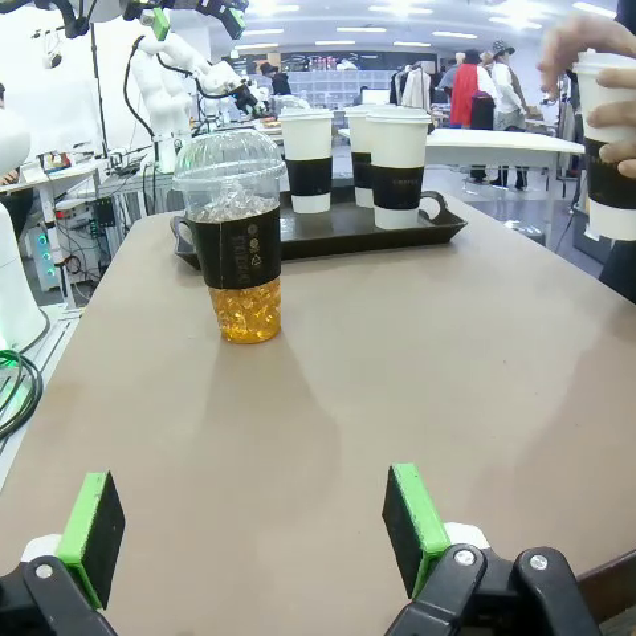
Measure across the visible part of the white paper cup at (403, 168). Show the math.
Physical size ≈ 6.9 cm
Endpoints: (372, 168), (423, 168)
Apparent size = 423 - 372 = 51 px
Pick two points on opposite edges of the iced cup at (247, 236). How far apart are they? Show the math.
Physical size ≈ 7.0 cm
Endpoints: (192, 235), (280, 237)
Apparent size = √((280 - 192)² + (237 - 235)²) = 88 px
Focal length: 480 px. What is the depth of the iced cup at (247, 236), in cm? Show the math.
Depth = focal length · physical size / apparent size = 480 · 7.0 / 88 = 38.2 cm
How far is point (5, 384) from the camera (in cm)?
62.3
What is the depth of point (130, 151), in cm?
238.5
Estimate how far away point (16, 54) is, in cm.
204.9
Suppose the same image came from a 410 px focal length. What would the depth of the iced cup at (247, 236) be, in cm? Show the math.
Depth = focal length · physical size / apparent size = 410 · 7.0 / 88 = 32.6 cm
